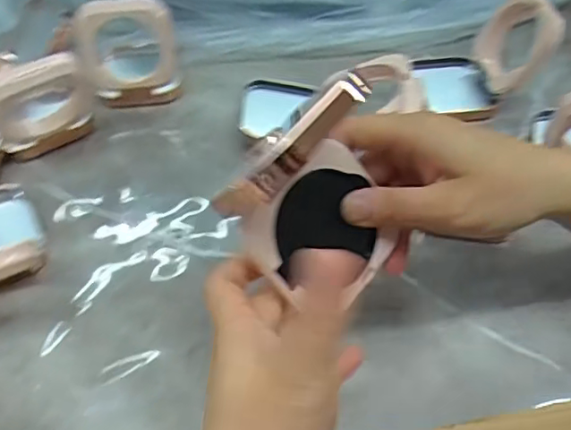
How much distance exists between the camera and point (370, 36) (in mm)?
566

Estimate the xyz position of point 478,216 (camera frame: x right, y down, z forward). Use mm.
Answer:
(95, 1, 291)

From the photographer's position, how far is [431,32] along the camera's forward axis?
572 millimetres

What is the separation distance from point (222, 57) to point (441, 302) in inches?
12.37

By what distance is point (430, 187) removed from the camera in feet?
0.980

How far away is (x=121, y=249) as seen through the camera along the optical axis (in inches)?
16.81

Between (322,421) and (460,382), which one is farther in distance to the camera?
(460,382)

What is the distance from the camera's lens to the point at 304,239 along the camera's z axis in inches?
12.32

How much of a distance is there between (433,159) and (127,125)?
317mm

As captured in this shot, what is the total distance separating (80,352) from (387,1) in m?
0.397

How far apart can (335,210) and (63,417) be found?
20.5 centimetres

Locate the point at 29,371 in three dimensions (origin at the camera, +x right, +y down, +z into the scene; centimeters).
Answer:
(-16.2, 9.9, 37.0)

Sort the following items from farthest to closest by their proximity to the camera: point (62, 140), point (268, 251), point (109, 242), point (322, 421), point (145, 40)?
1. point (145, 40)
2. point (62, 140)
3. point (109, 242)
4. point (268, 251)
5. point (322, 421)

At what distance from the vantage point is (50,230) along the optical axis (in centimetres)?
43.6

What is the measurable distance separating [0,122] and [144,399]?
0.241m

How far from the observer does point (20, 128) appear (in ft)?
1.490

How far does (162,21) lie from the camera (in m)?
0.506

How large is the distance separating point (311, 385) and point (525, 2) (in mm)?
443

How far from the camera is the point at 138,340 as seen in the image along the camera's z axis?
0.381 metres

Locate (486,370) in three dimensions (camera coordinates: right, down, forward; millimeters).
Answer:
(126, 98, 372)

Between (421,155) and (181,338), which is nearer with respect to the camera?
(421,155)

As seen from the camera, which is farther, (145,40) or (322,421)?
(145,40)

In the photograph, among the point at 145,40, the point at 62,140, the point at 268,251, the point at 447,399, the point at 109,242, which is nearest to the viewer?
the point at 268,251
